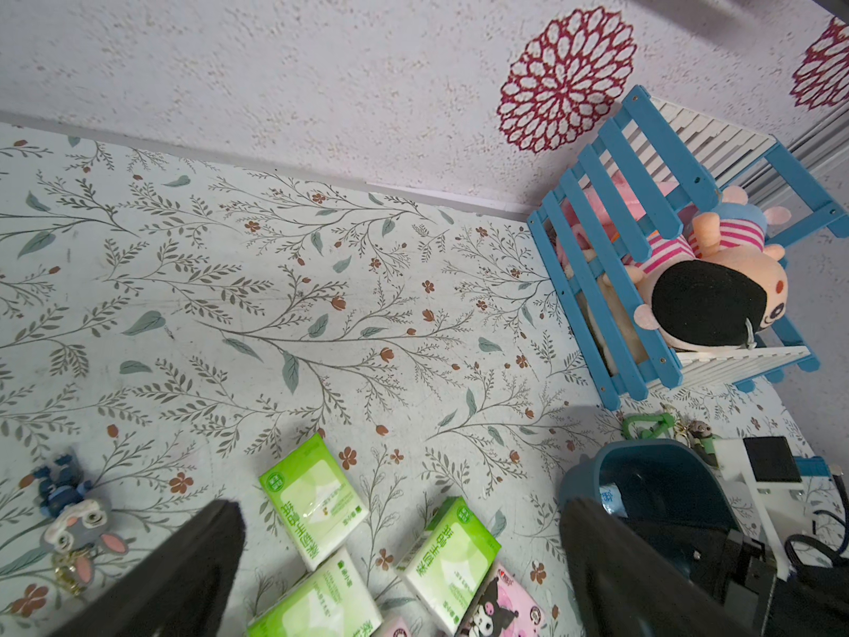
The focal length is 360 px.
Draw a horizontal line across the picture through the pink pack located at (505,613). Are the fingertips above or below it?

above

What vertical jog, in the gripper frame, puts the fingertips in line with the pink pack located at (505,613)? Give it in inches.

down by 9.3 inches

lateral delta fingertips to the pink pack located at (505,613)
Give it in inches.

right by 3.0 inches

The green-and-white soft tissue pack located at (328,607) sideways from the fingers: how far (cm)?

left by 5.8 centimeters

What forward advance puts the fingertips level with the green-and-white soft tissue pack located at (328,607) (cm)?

7.4 centimeters

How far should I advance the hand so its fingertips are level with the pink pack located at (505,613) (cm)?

8.9 centimeters

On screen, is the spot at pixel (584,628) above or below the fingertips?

below

